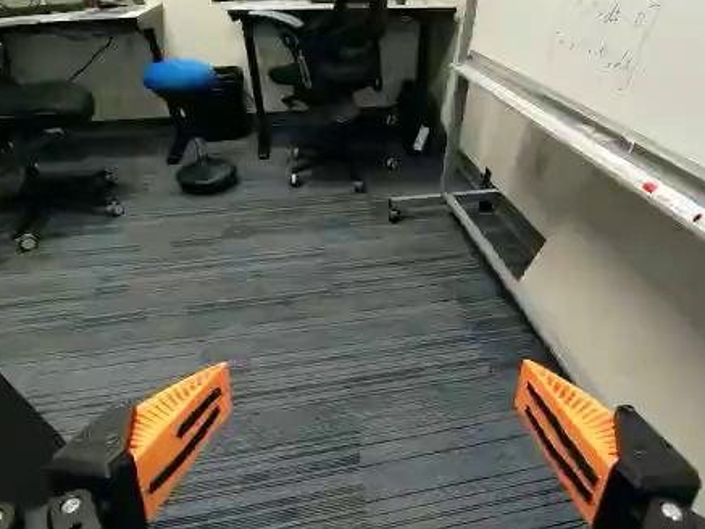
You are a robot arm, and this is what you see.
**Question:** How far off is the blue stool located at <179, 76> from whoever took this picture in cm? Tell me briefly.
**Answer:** It's about 179 cm away.

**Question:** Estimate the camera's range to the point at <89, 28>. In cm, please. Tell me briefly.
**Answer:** Roughly 198 cm.

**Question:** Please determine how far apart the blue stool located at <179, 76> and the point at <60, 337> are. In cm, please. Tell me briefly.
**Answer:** The distance is about 121 cm.

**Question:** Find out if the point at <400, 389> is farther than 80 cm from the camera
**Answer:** yes

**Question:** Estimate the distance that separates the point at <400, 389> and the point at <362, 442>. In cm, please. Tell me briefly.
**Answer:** They're about 20 cm apart.

